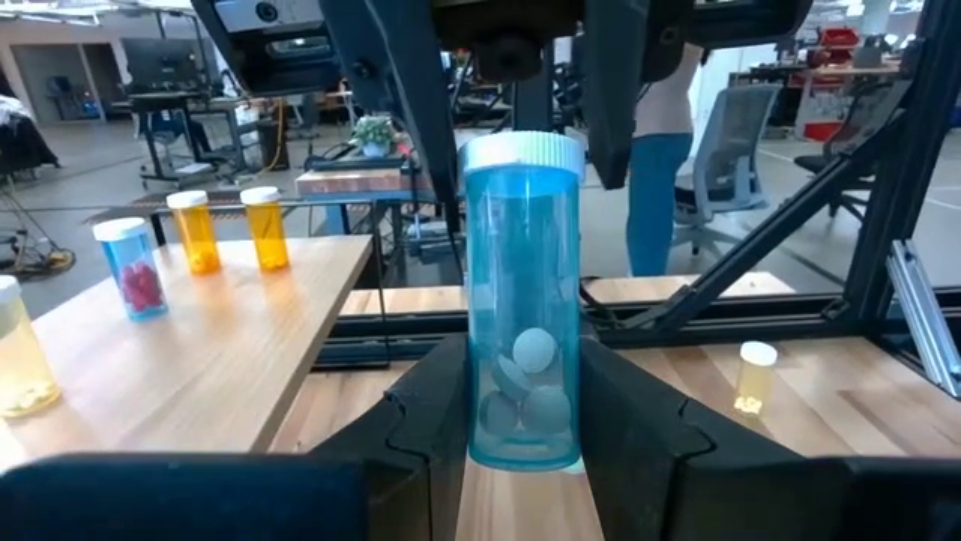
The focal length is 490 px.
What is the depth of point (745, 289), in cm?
61.8
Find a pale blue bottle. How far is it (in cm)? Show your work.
Pixel: (521, 302)
Edge pixels: (523, 131), (523, 471)
Span in the image = 471 - 131 = 340 px
Actual span: about 6.1 cm
Depth = focal length * actual span / span in the image = 490 * 6.1 / 340 = 8.8 cm
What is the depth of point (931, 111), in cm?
41.2
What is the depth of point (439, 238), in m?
2.444
